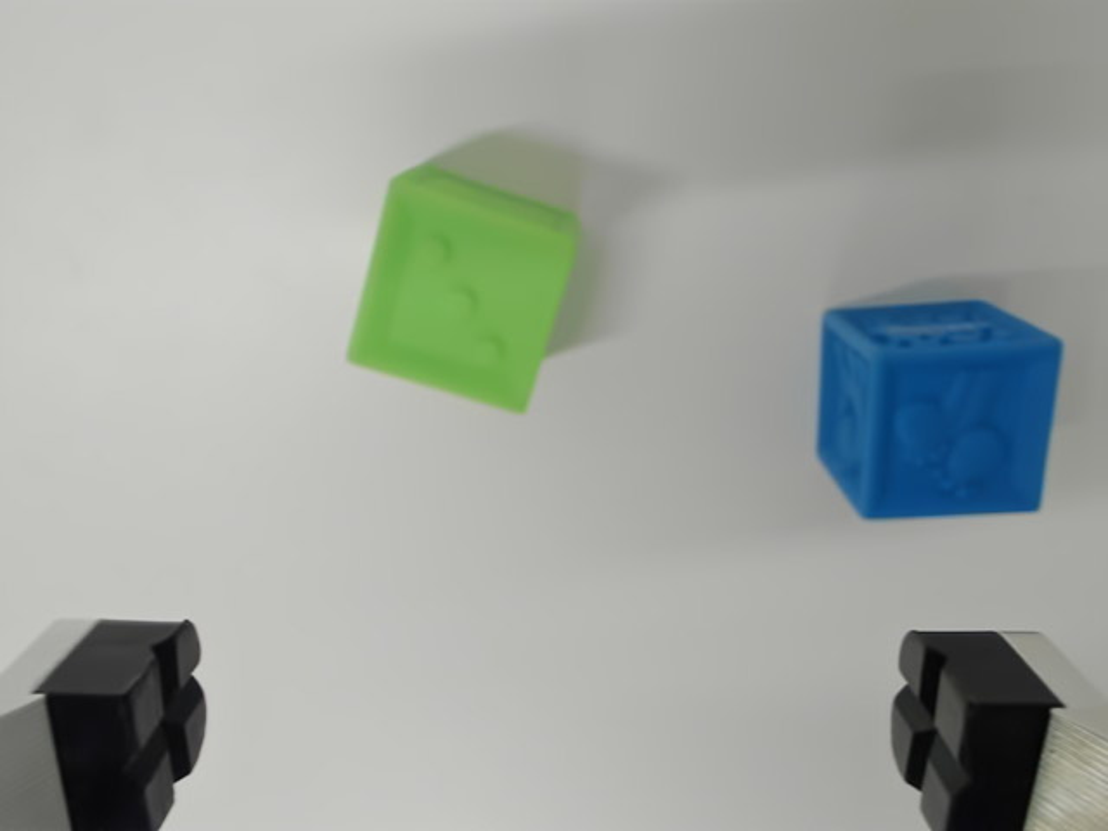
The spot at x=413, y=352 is 5.4 centimeters above the tabletop.
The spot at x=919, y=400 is 5.0 centimeters above the tabletop.
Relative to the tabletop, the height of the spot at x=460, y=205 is 5.4 centimeters.
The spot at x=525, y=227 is 5.4 centimeters above the tabletop.
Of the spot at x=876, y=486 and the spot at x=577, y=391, the spot at x=577, y=391 is lower.
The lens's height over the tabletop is 29.8 centimeters.
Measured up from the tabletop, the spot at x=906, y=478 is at 5.1 centimeters.
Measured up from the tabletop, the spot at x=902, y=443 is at 5.1 centimeters.
